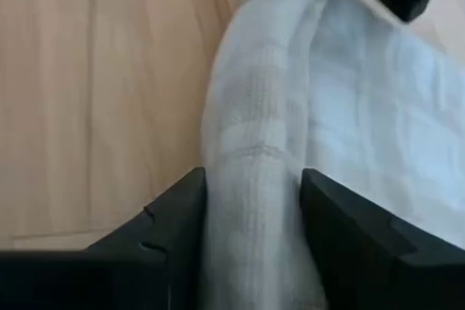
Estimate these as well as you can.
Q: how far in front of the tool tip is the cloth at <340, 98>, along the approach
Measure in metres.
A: 0.073
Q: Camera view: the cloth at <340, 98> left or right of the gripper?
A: right
